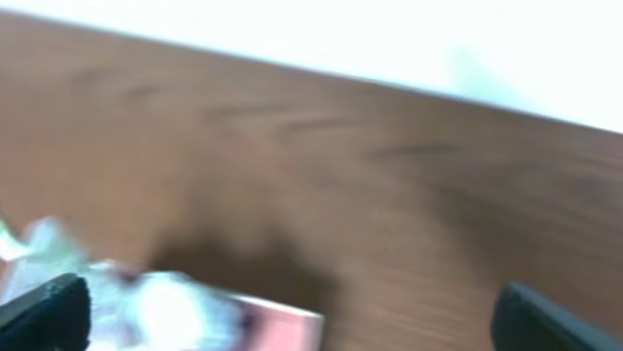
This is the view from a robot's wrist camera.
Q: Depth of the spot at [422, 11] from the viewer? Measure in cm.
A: Close to 41.8 centimetres.
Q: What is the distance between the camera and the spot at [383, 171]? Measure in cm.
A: 49.0 centimetres, roughly.
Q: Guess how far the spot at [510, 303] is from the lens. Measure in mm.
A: Close to 92 millimetres.
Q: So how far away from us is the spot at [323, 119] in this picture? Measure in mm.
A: Looks like 520 millimetres.
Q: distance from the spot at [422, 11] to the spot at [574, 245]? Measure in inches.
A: Approximately 10.8 inches.
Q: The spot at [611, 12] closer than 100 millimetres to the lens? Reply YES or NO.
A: NO
